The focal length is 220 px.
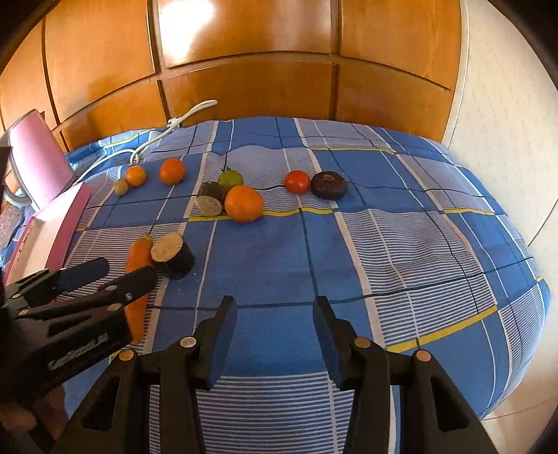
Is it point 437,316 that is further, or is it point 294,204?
point 294,204

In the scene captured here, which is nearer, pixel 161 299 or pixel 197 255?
pixel 161 299

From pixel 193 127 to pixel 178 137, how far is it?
0.039 metres

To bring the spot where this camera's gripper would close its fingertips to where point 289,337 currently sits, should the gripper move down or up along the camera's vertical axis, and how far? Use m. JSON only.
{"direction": "down", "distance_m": 0.028}

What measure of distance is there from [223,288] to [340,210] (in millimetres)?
148

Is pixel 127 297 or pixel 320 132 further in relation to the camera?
pixel 320 132

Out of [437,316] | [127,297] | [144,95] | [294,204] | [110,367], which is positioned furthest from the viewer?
[144,95]

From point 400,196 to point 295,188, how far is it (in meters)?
0.145

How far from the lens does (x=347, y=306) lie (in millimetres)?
151

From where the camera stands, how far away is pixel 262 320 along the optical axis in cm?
14.8

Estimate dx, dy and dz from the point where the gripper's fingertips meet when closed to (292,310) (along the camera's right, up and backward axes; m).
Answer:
(0.012, -0.013, -0.023)

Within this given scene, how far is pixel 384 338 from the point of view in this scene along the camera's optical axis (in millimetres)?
132

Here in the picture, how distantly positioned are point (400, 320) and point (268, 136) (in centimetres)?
34.3

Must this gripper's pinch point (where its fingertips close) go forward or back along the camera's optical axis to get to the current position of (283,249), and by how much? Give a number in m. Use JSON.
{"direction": "forward", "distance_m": 0.065}

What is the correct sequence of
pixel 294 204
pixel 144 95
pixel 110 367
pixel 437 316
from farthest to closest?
1. pixel 144 95
2. pixel 294 204
3. pixel 437 316
4. pixel 110 367

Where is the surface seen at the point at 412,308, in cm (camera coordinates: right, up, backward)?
(11.3, -5.3, -14.4)

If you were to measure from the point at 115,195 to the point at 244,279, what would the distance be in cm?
27.1

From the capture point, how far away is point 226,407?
4.19 inches

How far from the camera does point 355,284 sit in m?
0.165

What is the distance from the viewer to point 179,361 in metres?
0.062

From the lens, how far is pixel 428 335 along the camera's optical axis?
0.129 metres

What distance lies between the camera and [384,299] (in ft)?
0.497

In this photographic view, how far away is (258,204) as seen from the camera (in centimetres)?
20.9

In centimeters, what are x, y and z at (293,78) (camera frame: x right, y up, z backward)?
(4.1, 35.7, -36.2)

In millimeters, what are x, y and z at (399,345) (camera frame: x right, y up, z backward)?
(93, -76, -128)

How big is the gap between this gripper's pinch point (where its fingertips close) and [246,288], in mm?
44

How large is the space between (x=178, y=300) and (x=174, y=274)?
24mm
